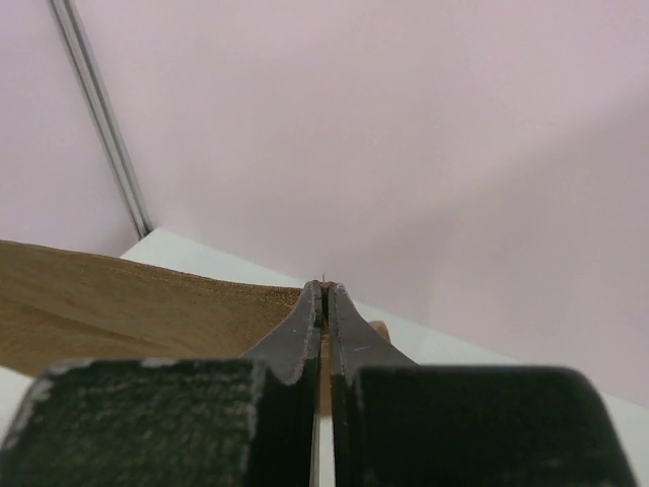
Q: How far is the surface at (169, 171) from where the picture was taken (millimeters)? No need to be exact.
A: The surface at (169, 171) sits about 795 mm away.
Q: Has the surface at (167, 171) got more than 400 mm of space between it and the camera? Reply YES or NO.
A: YES
Q: I'd like to know the distance between the surface at (90, 120) and the surface at (77, 16). Report lengths in millimeters. No need to be exact.
A: The distance is about 186 mm.
Q: How far away does the surface at (608, 399) sit from the point where this was shot (millimeters)? No need to be exact.
A: Looks like 635 mm.
Q: How much further from the camera does the surface at (90, 120) appear to be than the surface at (488, 57) (millimeters)? No need to be exact.
A: 343 mm farther.
Q: From the camera's point of view, is the surface at (77, 16) more than 300 mm away? Reply YES or NO.
A: YES
Q: What distance separates the surface at (290, 115) from the camera (millimeters)? No need to be exact.
A: About 590 mm.
Q: What is the distance between the surface at (169, 171) and the surface at (290, 115), measured point to point (millimeters)? No need to be exact.
A: Roughly 337 mm.
